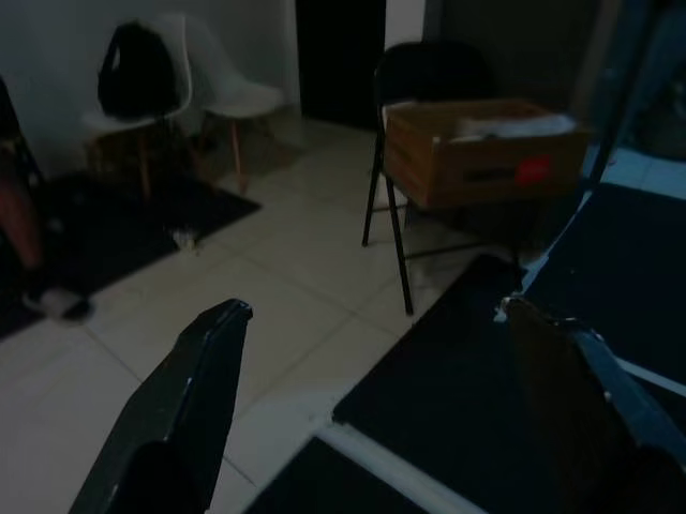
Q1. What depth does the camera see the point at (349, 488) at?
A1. 92.0 centimetres

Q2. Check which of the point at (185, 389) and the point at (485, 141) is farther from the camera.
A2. The point at (485, 141)

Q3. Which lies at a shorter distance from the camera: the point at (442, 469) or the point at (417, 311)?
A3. The point at (442, 469)

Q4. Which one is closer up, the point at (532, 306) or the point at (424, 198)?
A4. The point at (532, 306)

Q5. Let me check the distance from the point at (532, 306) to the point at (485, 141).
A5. 100.5 centimetres

